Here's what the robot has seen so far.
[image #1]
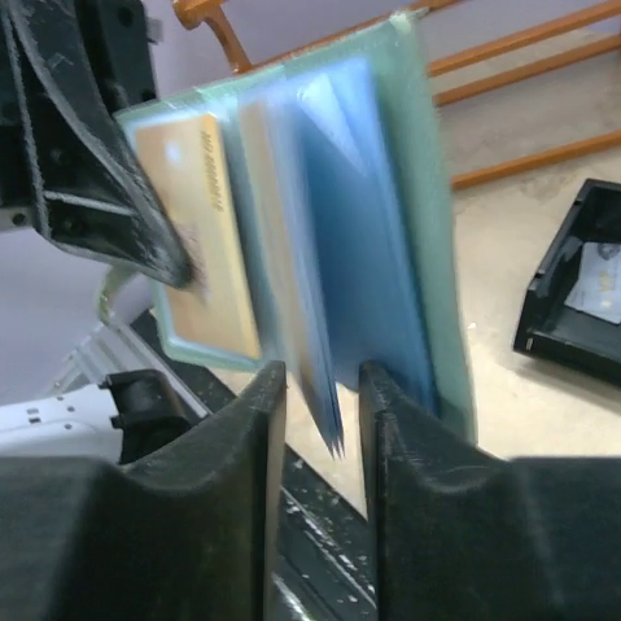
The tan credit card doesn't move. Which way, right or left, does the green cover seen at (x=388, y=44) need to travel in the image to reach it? Left
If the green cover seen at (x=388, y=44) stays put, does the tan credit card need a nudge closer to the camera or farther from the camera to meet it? Closer
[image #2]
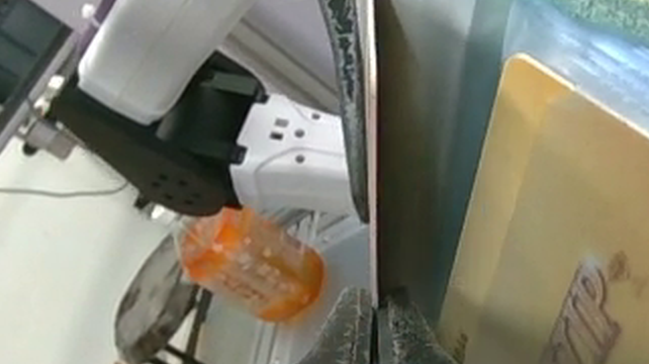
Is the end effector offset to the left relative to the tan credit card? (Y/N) Y
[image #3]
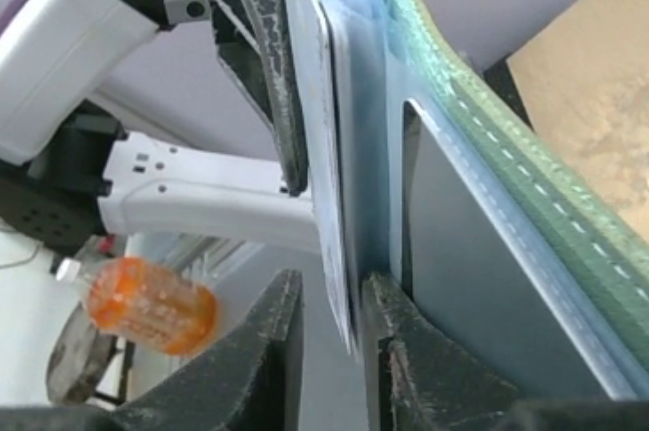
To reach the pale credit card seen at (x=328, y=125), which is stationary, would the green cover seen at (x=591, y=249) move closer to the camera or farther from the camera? Farther
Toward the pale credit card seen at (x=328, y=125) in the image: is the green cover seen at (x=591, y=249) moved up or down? Up
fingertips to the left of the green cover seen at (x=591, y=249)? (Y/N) Y
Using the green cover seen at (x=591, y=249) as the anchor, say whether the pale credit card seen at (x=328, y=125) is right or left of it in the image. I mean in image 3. Left
